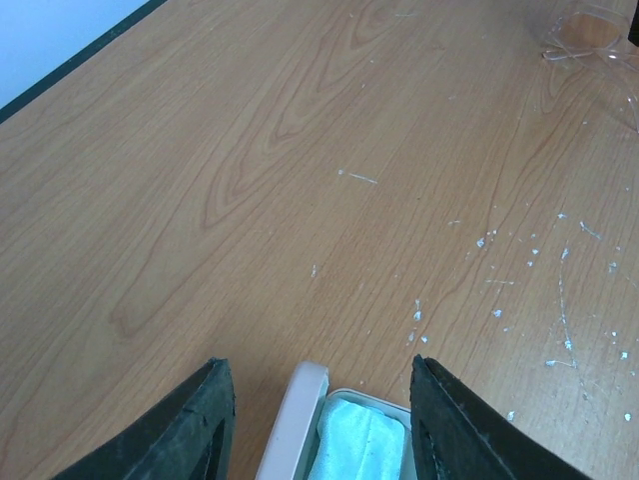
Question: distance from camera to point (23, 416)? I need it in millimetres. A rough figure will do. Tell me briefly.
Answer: Maybe 231 millimeters.

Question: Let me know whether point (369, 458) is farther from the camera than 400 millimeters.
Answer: No

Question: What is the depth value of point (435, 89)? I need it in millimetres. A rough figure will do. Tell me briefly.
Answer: 372 millimeters or so.

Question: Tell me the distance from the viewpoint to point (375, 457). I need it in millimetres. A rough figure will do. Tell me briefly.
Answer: Roughly 231 millimeters from the viewpoint.

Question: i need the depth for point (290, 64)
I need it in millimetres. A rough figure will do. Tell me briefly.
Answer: Estimated at 373 millimeters.

